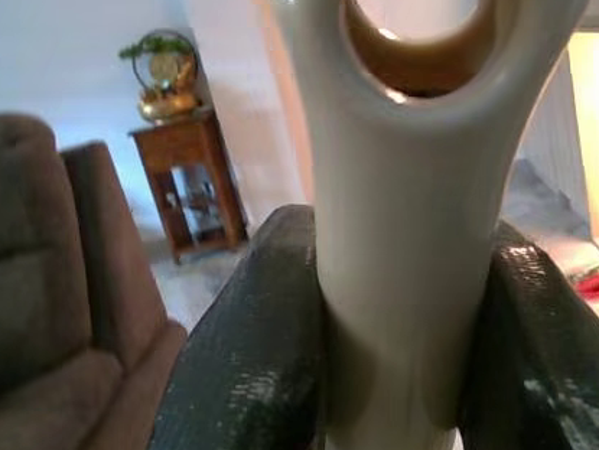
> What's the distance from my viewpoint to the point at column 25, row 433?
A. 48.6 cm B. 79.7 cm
B.
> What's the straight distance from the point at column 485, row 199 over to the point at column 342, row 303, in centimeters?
2.0 cm
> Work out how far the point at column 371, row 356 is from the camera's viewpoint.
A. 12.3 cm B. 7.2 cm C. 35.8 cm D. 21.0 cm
B.
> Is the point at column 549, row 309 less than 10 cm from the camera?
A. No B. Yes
B.
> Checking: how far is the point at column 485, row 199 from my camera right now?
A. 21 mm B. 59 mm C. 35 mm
B.
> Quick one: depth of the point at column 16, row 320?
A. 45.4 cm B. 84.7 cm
B.
